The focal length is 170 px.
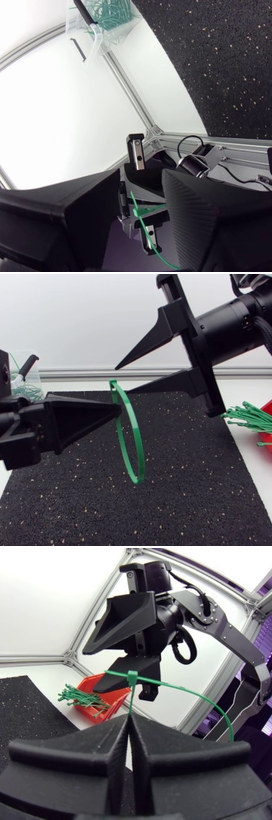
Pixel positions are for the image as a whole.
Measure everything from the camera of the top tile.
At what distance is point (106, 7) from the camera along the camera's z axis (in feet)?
1.40

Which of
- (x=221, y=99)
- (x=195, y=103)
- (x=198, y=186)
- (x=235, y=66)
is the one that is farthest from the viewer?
(x=195, y=103)

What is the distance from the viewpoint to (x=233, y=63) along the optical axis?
29.5 cm

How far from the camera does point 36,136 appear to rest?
2.229 ft

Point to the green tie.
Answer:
(139, 212)

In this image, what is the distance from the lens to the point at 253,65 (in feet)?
0.84

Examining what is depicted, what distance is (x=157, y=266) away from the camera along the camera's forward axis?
1144 millimetres

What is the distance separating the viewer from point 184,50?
383 millimetres

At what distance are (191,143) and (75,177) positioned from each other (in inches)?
21.30

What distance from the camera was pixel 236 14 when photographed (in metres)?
0.21

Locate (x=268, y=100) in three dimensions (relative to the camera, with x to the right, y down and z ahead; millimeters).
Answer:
(271, -70, 269)

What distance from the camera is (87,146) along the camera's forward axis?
2.542 ft

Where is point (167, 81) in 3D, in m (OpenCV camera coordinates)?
(0.106, -0.183, 0.555)

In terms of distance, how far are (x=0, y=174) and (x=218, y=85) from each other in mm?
898

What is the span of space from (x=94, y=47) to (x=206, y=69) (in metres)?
0.30

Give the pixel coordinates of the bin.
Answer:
(107, 17)

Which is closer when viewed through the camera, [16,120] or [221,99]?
[221,99]

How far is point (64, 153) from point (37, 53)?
0.49 m

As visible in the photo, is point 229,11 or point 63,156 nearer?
point 229,11
